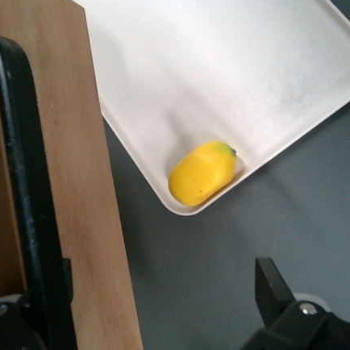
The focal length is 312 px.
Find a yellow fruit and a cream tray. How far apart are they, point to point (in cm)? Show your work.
Yellow fruit: pixel (200, 175), depth ≈ 31.3 cm
Cream tray: pixel (241, 44), depth ≈ 33.6 cm
Gap across the image ≈ 14.8 cm
Depth gap = 33.6 − 31.3 = 2.3 cm
Straight-line distance = √(gap across the image² + depth gap²) = √(14.8² + 2.3²) = 15.0 cm
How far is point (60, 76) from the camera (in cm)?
19.0
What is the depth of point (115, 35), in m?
0.392
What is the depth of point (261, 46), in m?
0.329
